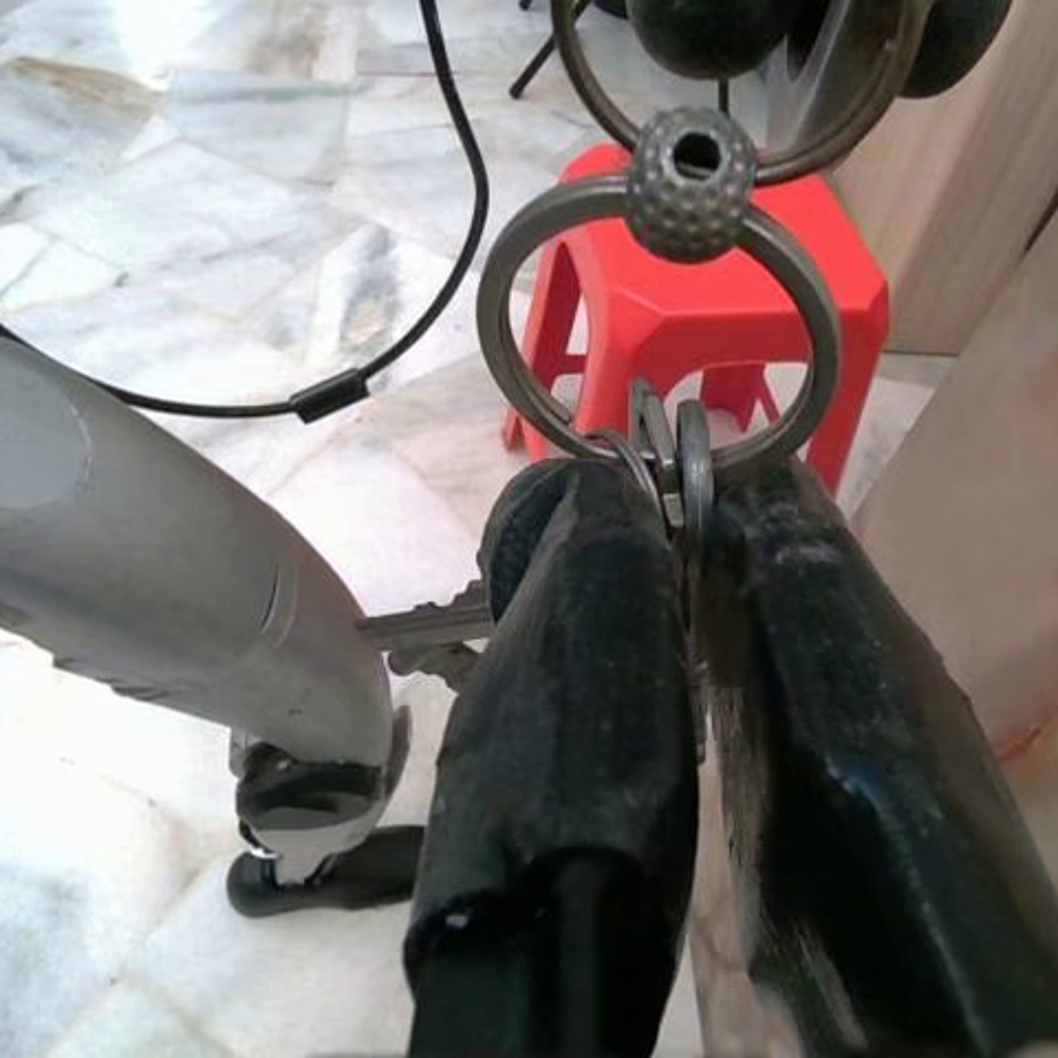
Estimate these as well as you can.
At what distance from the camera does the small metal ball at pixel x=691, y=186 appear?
7.1 cm.
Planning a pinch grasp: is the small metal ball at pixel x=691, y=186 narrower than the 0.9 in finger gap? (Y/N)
Y.
